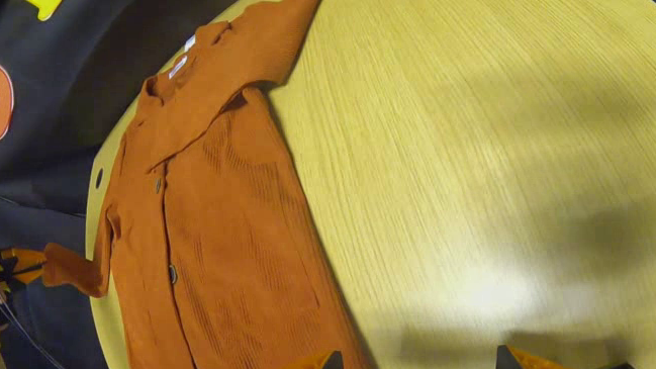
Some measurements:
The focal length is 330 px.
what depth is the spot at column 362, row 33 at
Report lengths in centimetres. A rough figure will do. The depth is 29 centimetres.
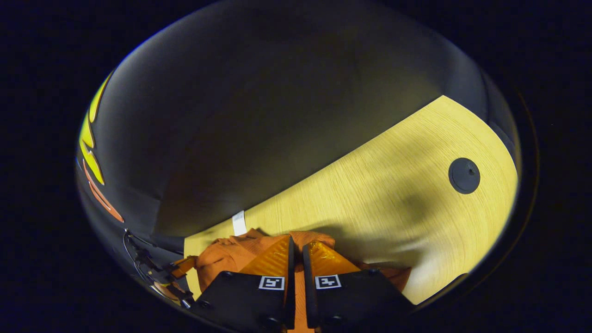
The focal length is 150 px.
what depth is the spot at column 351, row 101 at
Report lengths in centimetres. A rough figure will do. The depth is 15 centimetres.
